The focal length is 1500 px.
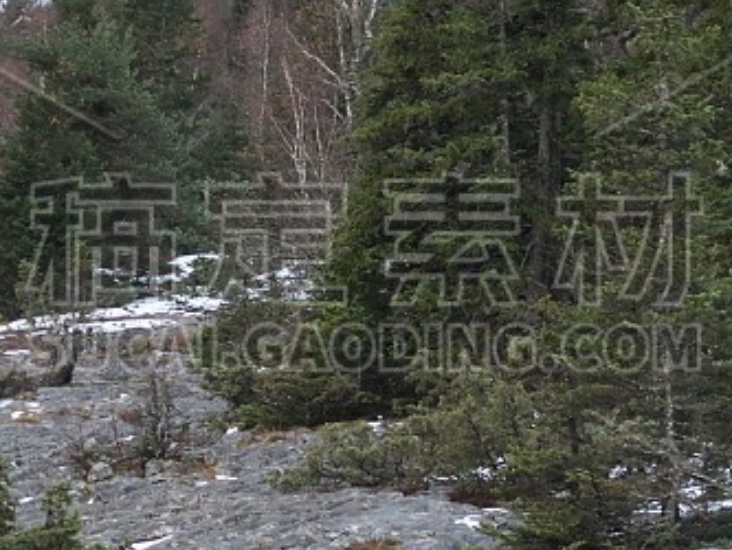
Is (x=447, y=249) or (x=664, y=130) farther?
(x=447, y=249)

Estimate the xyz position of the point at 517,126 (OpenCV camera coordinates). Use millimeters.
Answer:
(2626, -2570, 26000)

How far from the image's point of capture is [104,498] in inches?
931

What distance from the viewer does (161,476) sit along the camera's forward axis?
81.0 feet

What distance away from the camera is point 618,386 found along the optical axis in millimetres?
14650

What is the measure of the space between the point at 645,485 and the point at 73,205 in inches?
1379

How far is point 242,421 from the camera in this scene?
27.3 meters

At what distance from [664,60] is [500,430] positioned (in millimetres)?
4825

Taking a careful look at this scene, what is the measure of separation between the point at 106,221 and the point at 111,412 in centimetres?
1787

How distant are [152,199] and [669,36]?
33.1 metres

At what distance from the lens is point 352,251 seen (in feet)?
83.1

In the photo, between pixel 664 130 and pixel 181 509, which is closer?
pixel 664 130

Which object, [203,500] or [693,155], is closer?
[693,155]

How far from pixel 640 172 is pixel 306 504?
7598 millimetres

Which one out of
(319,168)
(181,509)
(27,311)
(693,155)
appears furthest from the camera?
(27,311)

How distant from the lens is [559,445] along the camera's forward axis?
49.0 ft

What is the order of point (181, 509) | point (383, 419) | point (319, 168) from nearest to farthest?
1. point (181, 509)
2. point (383, 419)
3. point (319, 168)

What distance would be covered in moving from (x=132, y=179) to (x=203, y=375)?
1834cm

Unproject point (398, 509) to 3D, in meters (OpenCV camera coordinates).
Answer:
(0.42, 2.96, 18.99)

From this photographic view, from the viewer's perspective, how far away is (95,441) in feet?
91.8

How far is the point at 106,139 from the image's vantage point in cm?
4813

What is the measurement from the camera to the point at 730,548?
14.3 meters

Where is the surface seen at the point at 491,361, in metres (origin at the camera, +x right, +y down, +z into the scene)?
(1.80, 1.25, 21.54)
